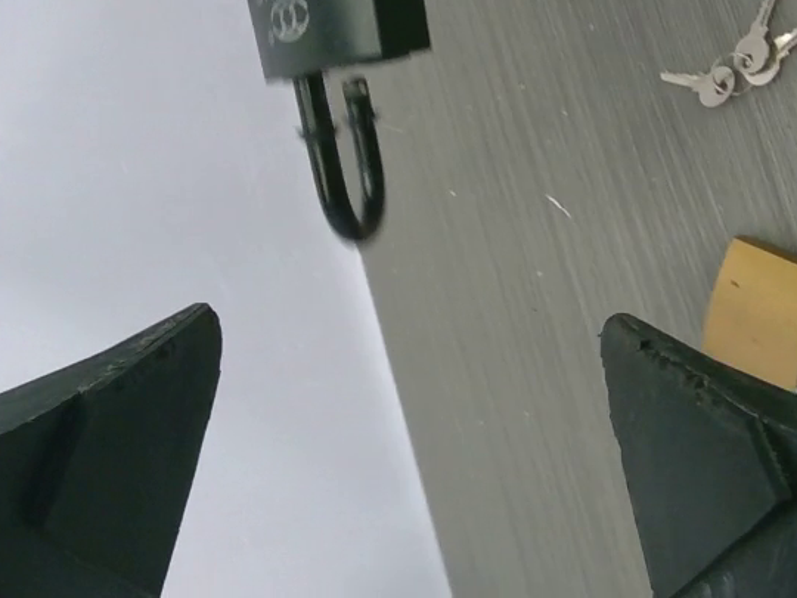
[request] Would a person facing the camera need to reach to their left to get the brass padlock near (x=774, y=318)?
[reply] Yes.
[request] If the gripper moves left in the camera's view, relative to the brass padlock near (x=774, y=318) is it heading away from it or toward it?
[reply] Away from it.
